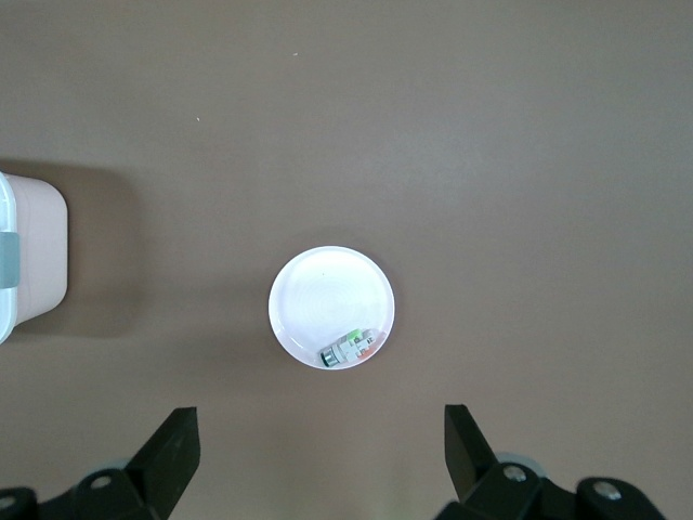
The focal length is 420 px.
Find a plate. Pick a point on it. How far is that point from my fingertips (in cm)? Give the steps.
Where the fingertips would meet: at (321, 414), depth ≈ 16.4 cm
Plate: at (330, 297), depth ≈ 63.0 cm
Forward = object depth − fingertip depth = 63.0 − 16.4 = 46.6 cm
Right of the fingertips ≈ -1.6 cm
Down from the fingertips ≈ -0.6 cm
Straight-line distance = √(forward² + right² + down²) = √(46.6² + (-1.6)² + (-0.6)²) = 46.6 cm
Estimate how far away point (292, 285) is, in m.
0.63
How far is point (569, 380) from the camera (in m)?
0.64
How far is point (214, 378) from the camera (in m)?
0.65
